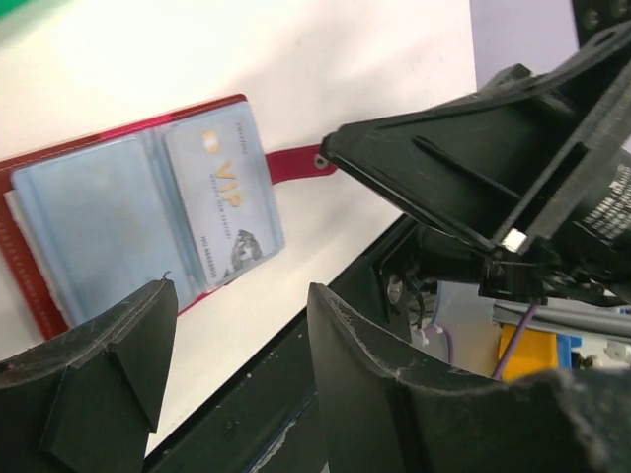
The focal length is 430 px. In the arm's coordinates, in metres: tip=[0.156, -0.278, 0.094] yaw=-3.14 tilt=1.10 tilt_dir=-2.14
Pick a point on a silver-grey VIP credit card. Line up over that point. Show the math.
Silver-grey VIP credit card: at (214, 147)
Going straight down, the gripper lands at: (121, 270)
Error right in the picture ≈ 0.057 m
Error up in the picture ≈ 0.066 m
Picture right, in the arm's axes = (cos(yaw), sin(yaw)) = (cos(-3.14), sin(-3.14)) = (-1.000, -0.002)
Picture up, in the arm's axes = (-sin(yaw), cos(yaw)) = (0.002, -1.000)
Move = error right · picture right + error up · picture up = 0.057 · (-1.000, -0.002) + 0.066 · (0.002, -1.000) = (-0.057, -0.066) m
Goal = tip + move = (0.156, -0.278) + (-0.057, -0.066) = (0.099, -0.344) m
Distance to move = √((-0.057)² + (-0.066)²) = 0.087 m
Lined up before the move (within 0.02 m)? 0.087 ≥ 0.02, so no
